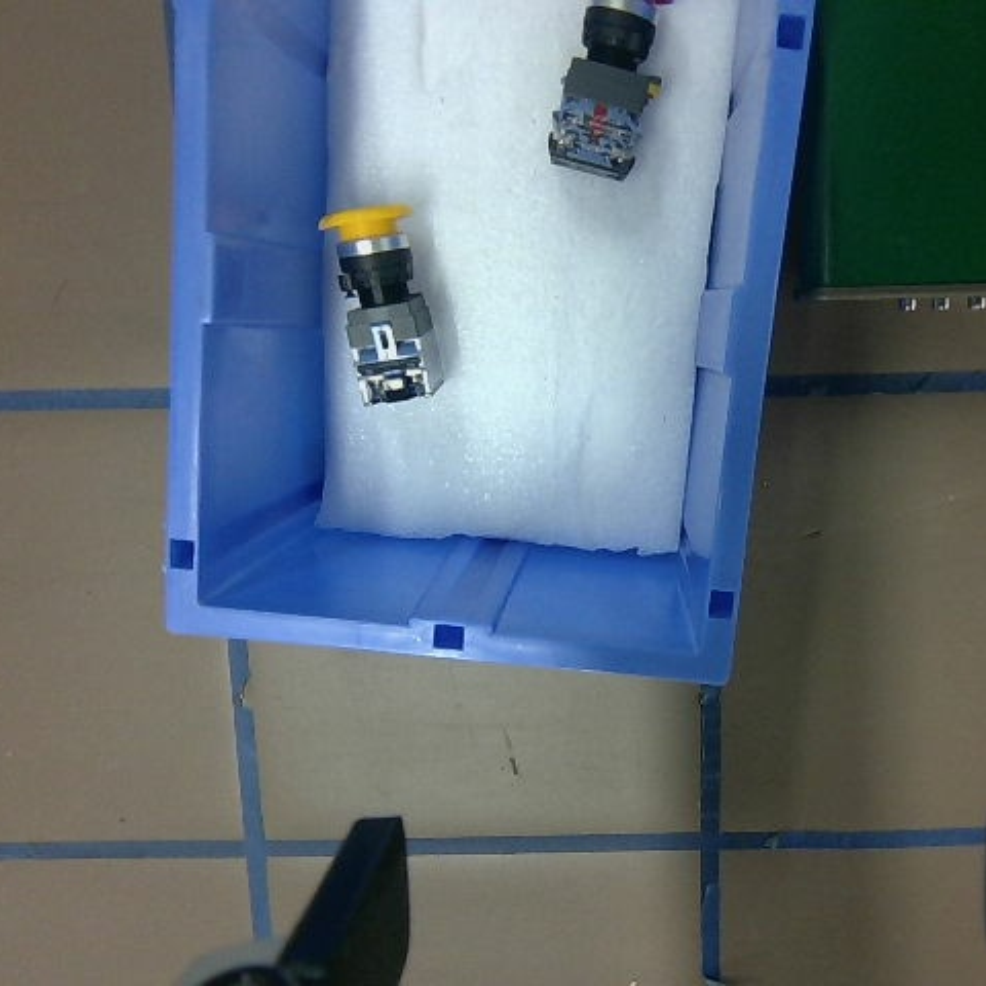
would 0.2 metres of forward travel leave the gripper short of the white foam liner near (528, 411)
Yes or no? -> Yes
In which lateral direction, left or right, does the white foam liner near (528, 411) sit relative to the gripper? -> Left
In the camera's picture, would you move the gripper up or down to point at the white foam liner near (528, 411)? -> Up
